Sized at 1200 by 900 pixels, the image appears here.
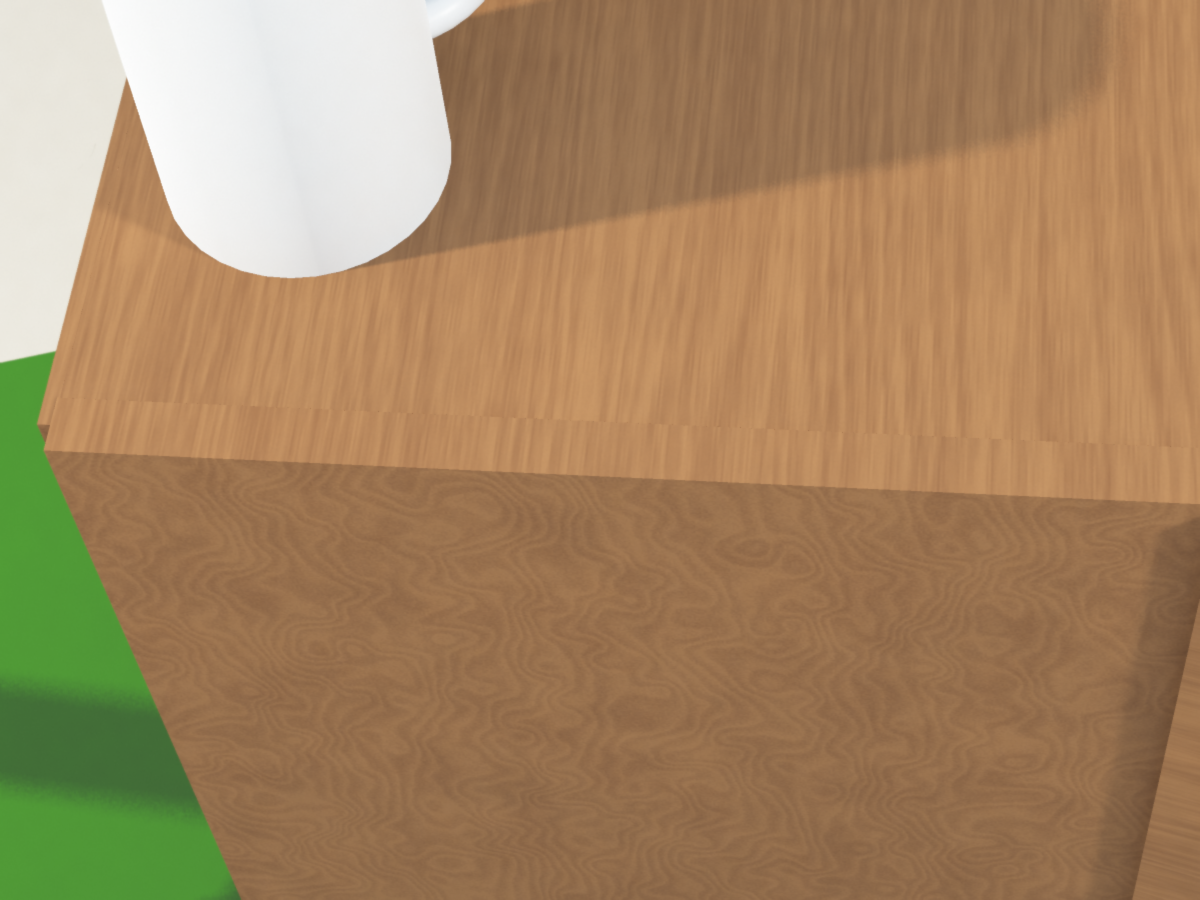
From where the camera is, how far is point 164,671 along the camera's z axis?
746 mm

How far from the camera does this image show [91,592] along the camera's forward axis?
1402mm

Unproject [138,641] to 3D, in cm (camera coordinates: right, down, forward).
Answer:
(-12.5, 5.2, 73.3)

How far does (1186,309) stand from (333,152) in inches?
8.21

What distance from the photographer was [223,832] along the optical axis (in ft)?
2.729

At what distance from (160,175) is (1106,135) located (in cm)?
23.9

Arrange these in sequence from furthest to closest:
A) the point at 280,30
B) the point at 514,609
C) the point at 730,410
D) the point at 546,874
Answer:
the point at 546,874 → the point at 514,609 → the point at 730,410 → the point at 280,30

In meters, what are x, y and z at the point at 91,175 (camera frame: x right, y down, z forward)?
(-0.483, -0.261, 2.573)

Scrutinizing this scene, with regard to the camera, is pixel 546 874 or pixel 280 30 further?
pixel 546 874

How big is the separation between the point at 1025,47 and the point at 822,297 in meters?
0.096

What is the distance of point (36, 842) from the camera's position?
4.347 feet

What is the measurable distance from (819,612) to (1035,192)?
118 mm

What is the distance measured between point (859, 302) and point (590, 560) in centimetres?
9.2

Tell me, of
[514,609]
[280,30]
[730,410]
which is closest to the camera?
[280,30]

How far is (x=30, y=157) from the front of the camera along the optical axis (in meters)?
2.591

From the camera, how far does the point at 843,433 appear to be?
64.1 cm

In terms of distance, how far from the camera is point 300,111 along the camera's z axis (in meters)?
0.628

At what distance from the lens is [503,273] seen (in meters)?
0.675

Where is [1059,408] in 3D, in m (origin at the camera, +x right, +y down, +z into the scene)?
(0.109, -0.010, 0.641)

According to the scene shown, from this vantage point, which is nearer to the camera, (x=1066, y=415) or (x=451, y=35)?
(x=1066, y=415)

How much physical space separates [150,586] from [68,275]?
1851 millimetres

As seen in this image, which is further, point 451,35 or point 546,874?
point 546,874

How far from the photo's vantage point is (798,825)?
78.7 cm
